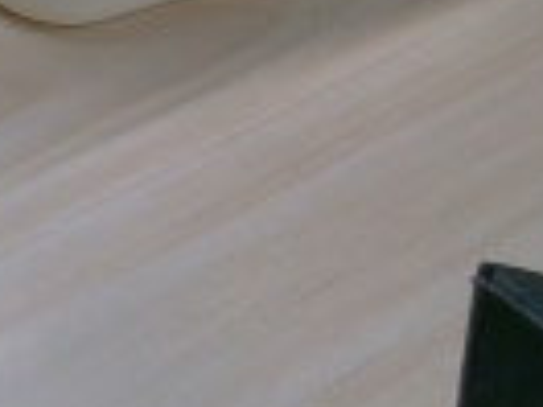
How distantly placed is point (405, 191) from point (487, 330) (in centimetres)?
13.8

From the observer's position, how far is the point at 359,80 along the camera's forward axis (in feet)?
0.844

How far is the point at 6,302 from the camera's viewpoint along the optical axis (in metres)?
0.168

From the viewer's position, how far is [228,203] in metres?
0.208

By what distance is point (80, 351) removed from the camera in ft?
0.553

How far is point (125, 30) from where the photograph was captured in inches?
9.09

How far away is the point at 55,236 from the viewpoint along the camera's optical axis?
18.3 centimetres

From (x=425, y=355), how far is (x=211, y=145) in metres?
0.069

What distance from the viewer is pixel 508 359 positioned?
96 millimetres

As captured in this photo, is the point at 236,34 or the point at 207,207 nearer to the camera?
the point at 207,207

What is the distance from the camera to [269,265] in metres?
0.202

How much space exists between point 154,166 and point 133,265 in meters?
0.029

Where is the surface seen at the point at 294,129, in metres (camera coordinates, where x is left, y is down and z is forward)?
(-0.005, -0.018, 0.234)

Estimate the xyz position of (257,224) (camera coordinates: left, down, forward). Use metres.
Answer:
(0.004, 0.005, 0.208)

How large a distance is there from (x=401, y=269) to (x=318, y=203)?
0.024 meters

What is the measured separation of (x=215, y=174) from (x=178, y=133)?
1.4 centimetres

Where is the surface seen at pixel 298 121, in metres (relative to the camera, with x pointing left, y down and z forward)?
(-0.006, -0.021, 0.236)

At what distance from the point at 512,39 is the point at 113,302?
0.175 m

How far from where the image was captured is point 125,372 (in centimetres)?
17.0
